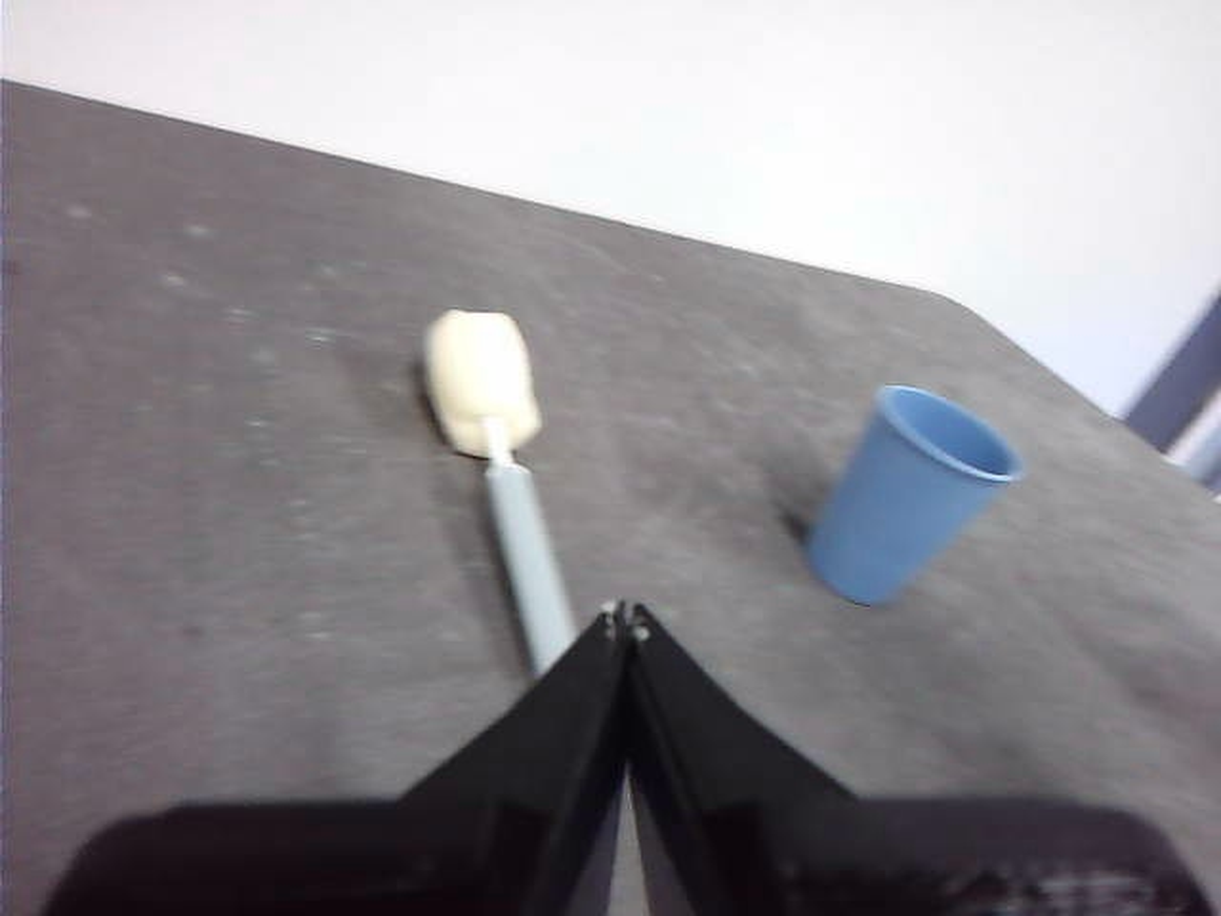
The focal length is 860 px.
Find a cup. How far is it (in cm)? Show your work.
Position in the image: (910, 493)
Edge pixels: (812, 566), (971, 414)
Apparent span = √((971 - 812)² + (566 - 414)²) = 220 px
Physical span ≈ 12.7 cm
Depth = focal length × physical span / apparent span = 860 × 12.7 / 220 = 49.6 cm
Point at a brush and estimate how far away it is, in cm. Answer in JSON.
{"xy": [500, 479], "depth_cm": 41.8}
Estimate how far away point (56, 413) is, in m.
0.38
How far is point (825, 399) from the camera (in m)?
0.74
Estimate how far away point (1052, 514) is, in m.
0.73
